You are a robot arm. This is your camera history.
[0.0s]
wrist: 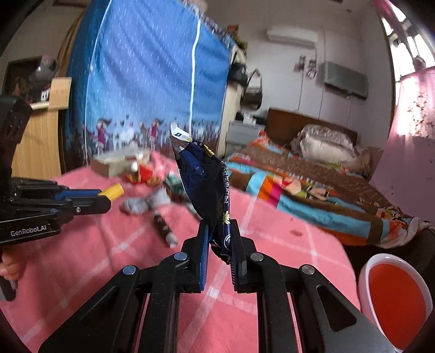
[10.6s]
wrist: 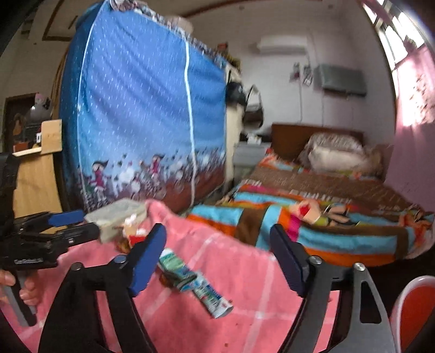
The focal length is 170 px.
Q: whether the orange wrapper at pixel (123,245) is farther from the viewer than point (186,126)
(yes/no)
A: No
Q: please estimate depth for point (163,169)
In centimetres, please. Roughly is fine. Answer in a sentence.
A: Point (163,169) appears at a camera distance of 96 cm.
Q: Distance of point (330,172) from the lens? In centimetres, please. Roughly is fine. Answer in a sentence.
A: Seen from the camera, point (330,172) lies at a depth of 142 cm.
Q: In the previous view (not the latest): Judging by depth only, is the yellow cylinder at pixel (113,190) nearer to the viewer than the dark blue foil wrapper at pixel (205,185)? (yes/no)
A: No
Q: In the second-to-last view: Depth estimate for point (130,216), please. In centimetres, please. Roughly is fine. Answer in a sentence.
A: Relative to the camera, point (130,216) sits at a depth of 20 cm.
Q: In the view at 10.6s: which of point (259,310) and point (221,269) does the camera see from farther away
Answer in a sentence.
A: When point (259,310) and point (221,269) are compared by camera distance, the farther is point (221,269).
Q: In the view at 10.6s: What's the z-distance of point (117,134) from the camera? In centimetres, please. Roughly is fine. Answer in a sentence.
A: In camera coordinates, point (117,134) has a depth of 67 cm.
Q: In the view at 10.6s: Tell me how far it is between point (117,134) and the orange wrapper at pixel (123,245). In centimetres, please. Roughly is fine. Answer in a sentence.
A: The orange wrapper at pixel (123,245) lies at a distance from point (117,134) of about 64 cm.
